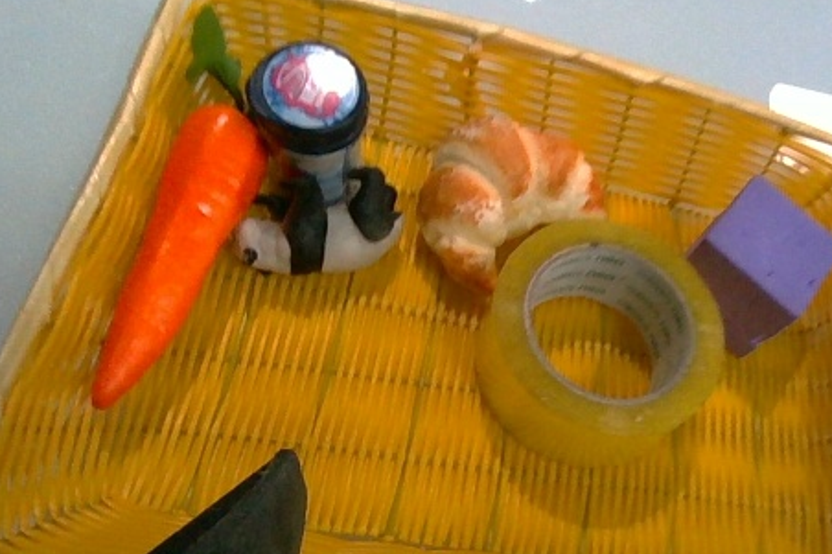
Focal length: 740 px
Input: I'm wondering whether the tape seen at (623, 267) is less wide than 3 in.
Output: No.
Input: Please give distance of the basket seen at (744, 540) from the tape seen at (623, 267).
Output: About 5.5 in.
